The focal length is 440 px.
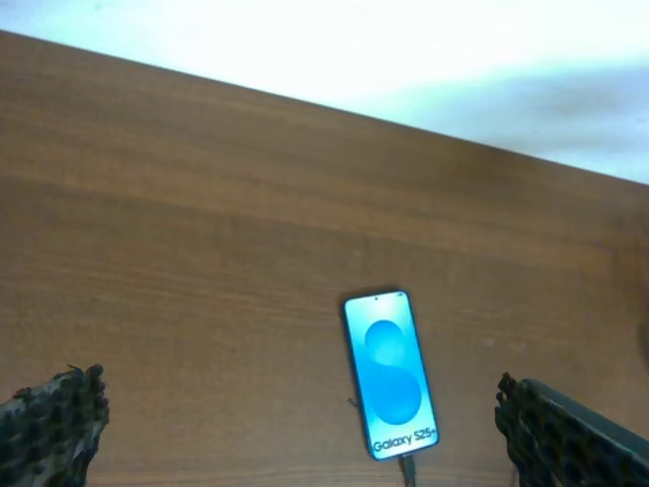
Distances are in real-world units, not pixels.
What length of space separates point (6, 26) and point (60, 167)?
0.153 m

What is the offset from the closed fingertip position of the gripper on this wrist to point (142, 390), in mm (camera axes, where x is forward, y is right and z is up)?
(285, -157, -96)

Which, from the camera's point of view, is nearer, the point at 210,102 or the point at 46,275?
the point at 46,275

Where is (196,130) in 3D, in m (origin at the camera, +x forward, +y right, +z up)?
(0.458, -0.135, 0.119)

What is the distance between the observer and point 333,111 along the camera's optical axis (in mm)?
517

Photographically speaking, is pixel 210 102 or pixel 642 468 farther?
pixel 210 102

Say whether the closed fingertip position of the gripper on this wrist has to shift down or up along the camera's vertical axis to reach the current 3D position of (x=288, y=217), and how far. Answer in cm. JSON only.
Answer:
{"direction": "up", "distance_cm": 6.2}

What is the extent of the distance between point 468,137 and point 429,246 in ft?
0.527

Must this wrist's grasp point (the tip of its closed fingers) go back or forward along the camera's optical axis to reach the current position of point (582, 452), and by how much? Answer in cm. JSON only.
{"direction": "back", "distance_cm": 2.0}

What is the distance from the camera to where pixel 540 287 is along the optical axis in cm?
54.6

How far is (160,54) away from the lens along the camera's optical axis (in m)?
0.445

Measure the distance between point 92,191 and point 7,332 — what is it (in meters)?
0.142

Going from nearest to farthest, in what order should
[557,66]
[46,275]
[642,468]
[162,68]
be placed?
[642,468], [46,275], [557,66], [162,68]

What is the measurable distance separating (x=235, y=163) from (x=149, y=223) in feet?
0.359

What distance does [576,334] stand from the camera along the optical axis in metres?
0.544

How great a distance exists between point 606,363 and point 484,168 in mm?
283

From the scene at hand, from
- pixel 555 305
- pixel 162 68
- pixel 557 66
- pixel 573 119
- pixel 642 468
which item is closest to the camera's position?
pixel 642 468

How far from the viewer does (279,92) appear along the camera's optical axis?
498 millimetres

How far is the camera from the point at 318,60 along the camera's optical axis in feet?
1.451

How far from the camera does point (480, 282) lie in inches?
20.49

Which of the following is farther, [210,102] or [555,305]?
[555,305]

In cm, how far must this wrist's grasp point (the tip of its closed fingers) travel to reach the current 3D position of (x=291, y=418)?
34.6

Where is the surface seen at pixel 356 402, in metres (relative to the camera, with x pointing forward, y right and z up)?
(0.437, 0.031, -0.158)

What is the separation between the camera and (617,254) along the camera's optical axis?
60.2 centimetres

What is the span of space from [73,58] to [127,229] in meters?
0.189

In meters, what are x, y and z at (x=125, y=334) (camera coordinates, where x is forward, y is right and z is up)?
(0.387, -0.179, -0.082)

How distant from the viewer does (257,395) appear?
410mm
